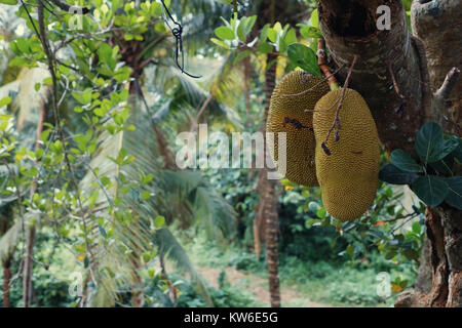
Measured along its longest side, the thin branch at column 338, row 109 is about 1 foot.
